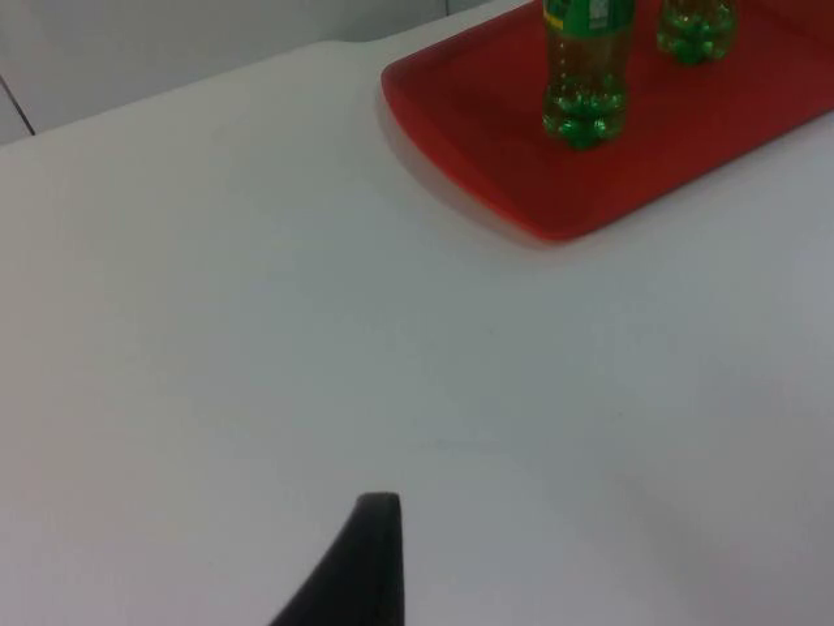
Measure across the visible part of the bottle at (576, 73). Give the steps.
True size ~ 5.3 cm
Edge pixels: (549, 73), (625, 74)
Size in pixels = sqrt((625 - 549)**2 + (74 - 73)**2) = 76 px
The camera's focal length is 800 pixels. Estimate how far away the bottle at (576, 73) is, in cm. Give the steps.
Distance = focal length * true size / size in pixels = 800 * 5.3 / 76 = 55.8 cm
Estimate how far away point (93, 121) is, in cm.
70.5
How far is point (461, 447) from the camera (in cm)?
45.6
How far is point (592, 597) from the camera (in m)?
0.394
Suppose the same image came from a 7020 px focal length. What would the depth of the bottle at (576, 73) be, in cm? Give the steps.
Distance = focal length * true size / size in pixels = 7020 * 5.3 / 76 = 489.6 cm
